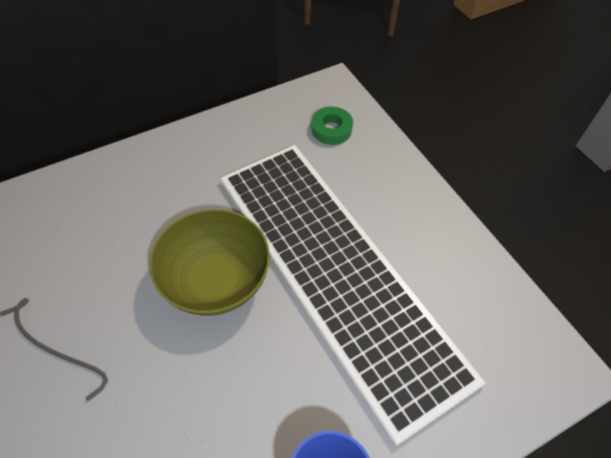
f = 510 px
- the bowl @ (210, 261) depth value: 686 mm
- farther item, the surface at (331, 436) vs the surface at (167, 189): The surface at (167, 189)
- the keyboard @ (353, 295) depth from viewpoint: 648 mm
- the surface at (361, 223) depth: 729 mm
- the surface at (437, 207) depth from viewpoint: 747 mm
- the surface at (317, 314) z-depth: 636 mm
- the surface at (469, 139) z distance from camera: 1931 mm
